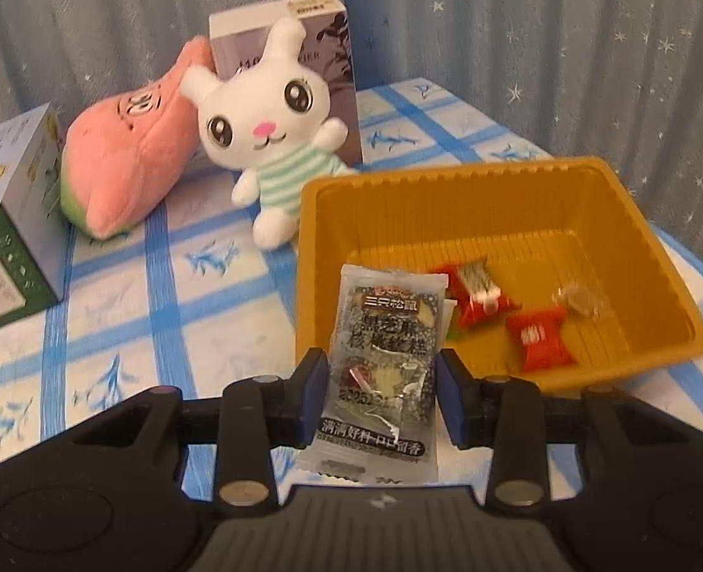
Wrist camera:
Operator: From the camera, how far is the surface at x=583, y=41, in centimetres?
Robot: Looks like 61.0 cm.
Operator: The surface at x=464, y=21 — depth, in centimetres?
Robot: Maybe 61.6 cm.
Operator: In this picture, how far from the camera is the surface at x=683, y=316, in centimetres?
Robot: 26.6 cm from the camera.
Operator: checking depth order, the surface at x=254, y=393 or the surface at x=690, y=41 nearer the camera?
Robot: It looks like the surface at x=254, y=393 is nearer.
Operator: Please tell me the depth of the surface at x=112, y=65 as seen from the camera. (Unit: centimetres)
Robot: That's 58.0 cm.
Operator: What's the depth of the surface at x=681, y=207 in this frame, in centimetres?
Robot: Looks like 101.1 cm.
